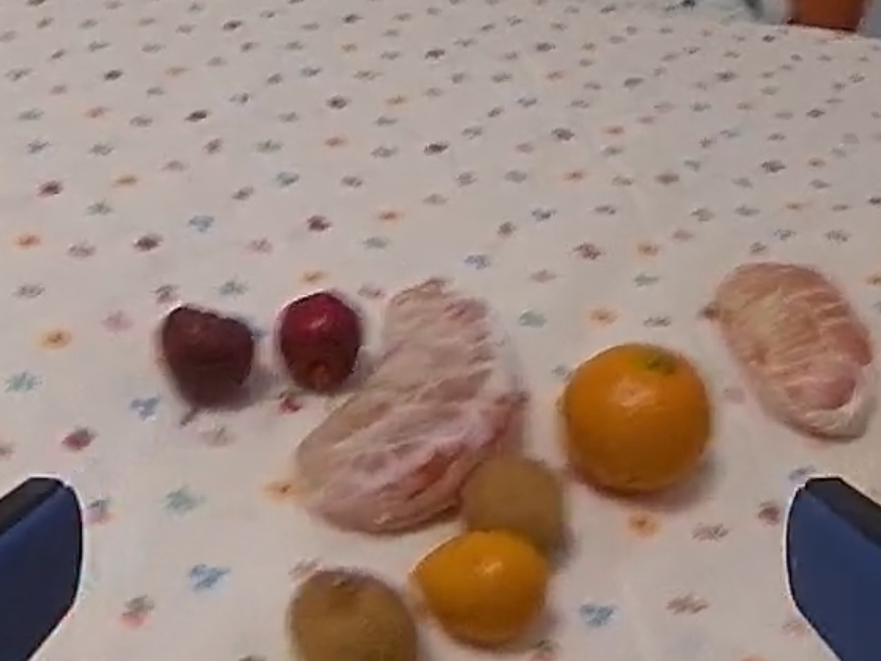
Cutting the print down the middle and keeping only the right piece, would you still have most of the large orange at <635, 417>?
yes
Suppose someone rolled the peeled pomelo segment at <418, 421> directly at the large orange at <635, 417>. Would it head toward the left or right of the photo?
right
